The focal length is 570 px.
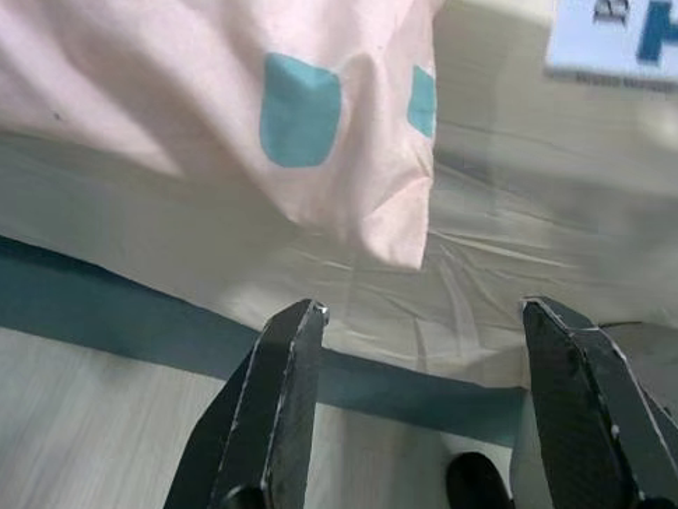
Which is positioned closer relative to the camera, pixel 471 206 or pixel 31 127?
pixel 31 127

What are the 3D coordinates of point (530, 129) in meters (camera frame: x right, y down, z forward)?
(0.109, -0.071, 0.320)

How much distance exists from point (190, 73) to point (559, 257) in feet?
0.800

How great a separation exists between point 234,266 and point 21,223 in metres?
0.137

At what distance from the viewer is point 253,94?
0.233 metres

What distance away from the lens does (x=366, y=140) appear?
23.9 cm

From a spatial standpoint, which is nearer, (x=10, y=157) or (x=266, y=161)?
(x=266, y=161)

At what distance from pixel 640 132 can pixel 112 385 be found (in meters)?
0.565

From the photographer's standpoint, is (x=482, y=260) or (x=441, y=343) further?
(x=441, y=343)

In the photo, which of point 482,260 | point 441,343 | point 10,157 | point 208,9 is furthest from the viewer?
point 441,343

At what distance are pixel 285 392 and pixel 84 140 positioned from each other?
0.696 feet

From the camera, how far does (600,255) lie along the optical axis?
34.8cm

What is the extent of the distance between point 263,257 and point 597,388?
31.1 centimetres

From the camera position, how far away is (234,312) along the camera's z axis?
16.95 inches

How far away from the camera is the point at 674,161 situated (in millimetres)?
318

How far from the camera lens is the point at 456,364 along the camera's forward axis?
46.2 cm

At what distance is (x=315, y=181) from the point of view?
0.244 meters

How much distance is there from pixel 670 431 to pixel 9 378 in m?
0.689

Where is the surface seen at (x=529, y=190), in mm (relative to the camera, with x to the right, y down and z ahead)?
(112, -37, 330)

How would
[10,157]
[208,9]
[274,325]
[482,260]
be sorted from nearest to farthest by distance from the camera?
1. [274,325]
2. [208,9]
3. [10,157]
4. [482,260]

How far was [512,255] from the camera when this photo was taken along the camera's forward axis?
35.8 centimetres

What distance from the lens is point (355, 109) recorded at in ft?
0.776

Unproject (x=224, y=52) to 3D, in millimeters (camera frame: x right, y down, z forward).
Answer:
(-44, -79, 229)
